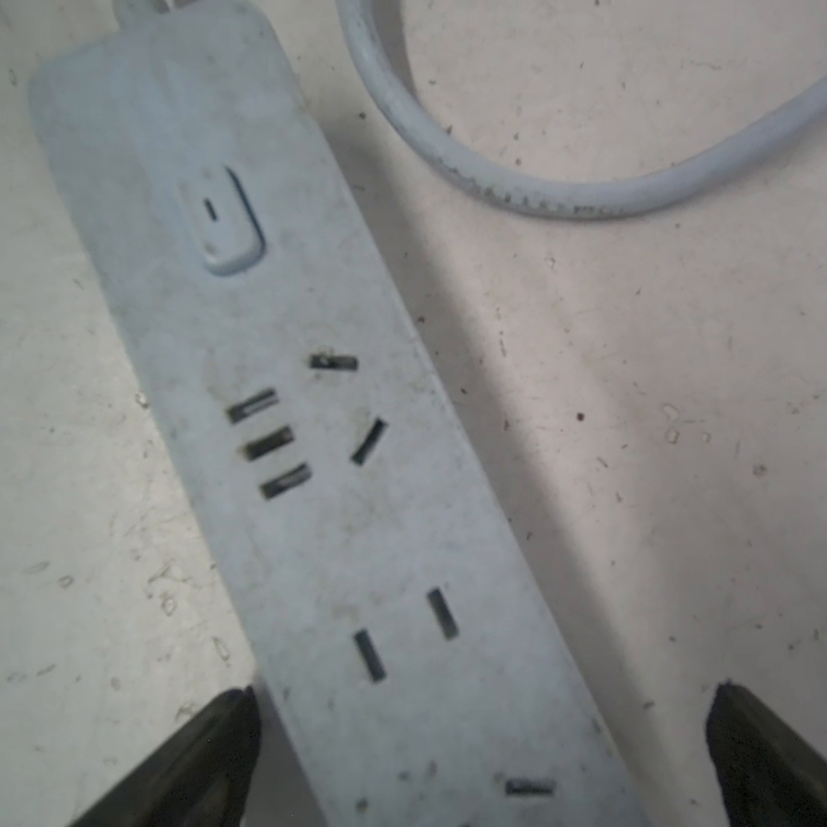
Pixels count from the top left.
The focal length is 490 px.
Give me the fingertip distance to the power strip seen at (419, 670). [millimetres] around 28mm
